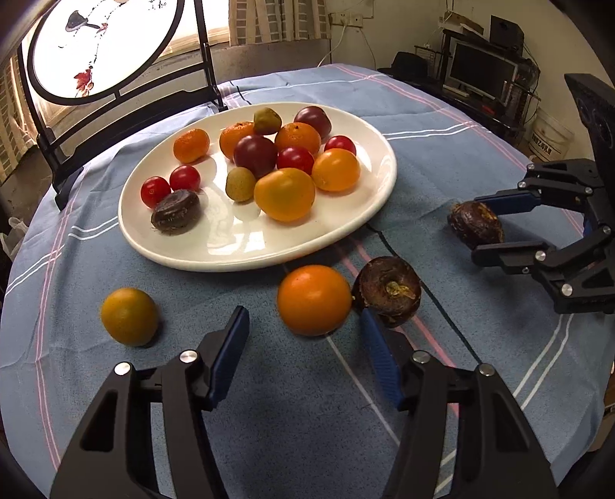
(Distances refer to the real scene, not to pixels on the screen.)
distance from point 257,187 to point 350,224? ~6.8 cm
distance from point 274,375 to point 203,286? ~7.5 cm
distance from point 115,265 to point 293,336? ~16.8 cm
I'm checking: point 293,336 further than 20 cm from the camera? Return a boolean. False
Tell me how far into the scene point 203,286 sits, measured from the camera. ~14.7 cm
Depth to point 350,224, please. ~12.9 cm
